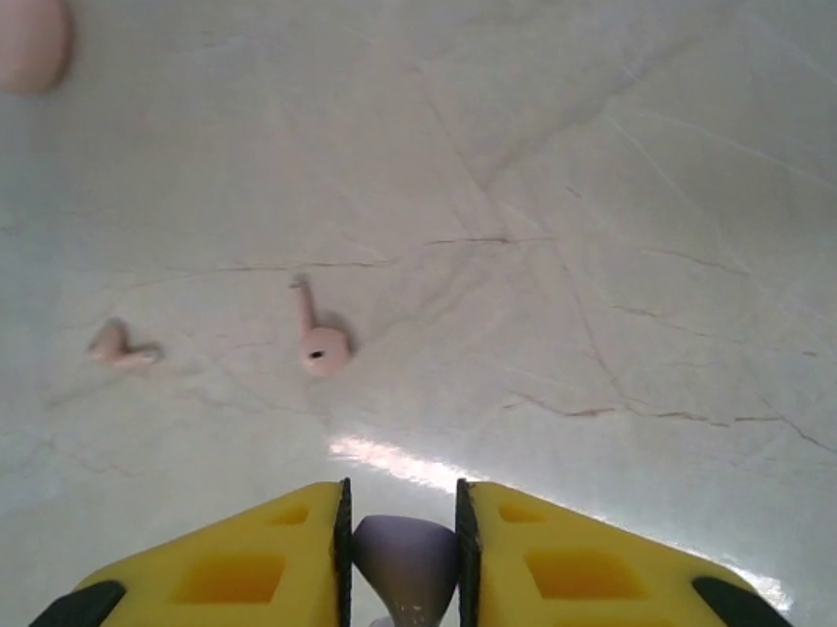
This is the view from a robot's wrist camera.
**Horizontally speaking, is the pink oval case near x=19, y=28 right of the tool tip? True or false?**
False.

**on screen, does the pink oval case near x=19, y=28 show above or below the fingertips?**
Above.

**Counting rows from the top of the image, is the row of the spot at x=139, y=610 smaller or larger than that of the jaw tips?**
Larger.

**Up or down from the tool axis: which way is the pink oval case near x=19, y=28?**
Up.

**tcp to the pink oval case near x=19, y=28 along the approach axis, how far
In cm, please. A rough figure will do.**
19 centimeters.

